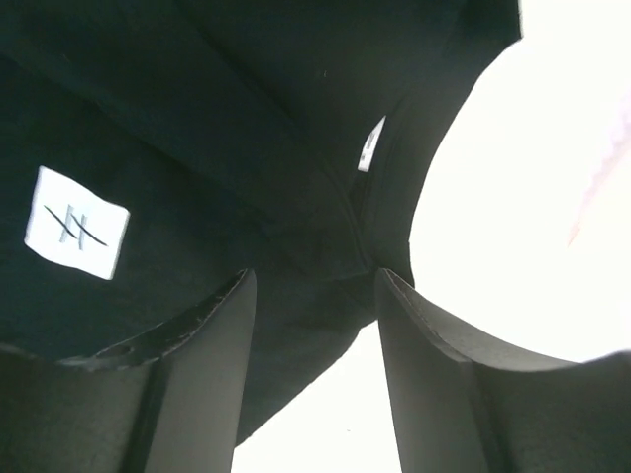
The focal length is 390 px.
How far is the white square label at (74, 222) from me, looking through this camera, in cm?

Looks like 20.6 cm.

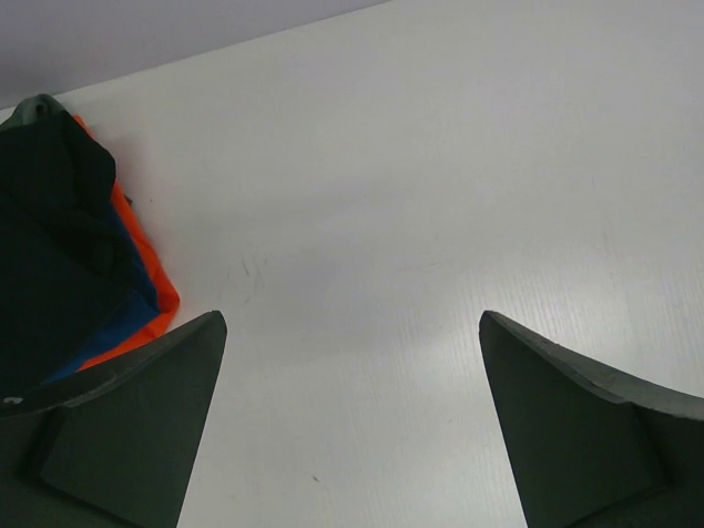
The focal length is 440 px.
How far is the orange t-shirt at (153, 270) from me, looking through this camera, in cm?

Looks like 39.6 cm.

